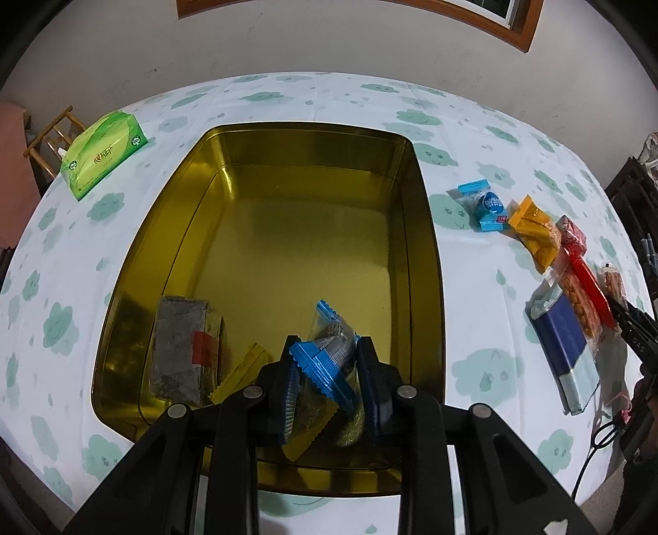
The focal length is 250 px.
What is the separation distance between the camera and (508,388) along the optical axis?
13.8cm

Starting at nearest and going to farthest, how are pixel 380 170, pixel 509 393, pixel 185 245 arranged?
1. pixel 509 393
2. pixel 185 245
3. pixel 380 170

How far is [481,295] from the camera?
172 mm

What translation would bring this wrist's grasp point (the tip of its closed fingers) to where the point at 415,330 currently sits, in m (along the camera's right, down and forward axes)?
(0.053, -0.004, 0.014)

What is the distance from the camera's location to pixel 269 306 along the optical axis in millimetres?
162

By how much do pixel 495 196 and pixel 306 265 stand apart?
0.606 ft

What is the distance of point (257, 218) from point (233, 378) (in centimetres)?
12.5

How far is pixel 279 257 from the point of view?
0.589 feet

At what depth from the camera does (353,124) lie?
268 millimetres

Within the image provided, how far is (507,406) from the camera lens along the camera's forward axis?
132 millimetres

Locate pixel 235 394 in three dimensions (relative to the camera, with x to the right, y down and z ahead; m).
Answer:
(-0.031, 0.038, 0.075)

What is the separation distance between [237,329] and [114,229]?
183mm

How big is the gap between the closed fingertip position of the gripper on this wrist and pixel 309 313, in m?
0.036

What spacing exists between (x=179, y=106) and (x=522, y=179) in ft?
1.824

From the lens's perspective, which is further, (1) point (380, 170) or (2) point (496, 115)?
(2) point (496, 115)

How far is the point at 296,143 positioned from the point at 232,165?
0.067 metres

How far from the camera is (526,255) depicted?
0.193 m

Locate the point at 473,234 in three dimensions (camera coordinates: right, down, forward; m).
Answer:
(0.130, -0.040, 0.198)

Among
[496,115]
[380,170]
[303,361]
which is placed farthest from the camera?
[496,115]

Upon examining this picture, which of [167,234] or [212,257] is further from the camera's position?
[212,257]

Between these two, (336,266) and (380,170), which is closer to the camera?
(336,266)

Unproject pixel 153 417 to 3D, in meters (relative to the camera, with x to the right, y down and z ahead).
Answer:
(-0.114, 0.090, 0.119)

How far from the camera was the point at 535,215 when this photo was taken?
18.4 centimetres

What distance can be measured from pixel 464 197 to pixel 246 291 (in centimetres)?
22.0

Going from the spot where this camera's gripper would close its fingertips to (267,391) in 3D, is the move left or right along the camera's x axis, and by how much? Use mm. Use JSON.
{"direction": "left", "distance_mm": 21}

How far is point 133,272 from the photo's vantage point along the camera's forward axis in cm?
12.0

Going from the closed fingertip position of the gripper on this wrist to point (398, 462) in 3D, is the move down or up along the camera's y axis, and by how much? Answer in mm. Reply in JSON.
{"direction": "down", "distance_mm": 74}
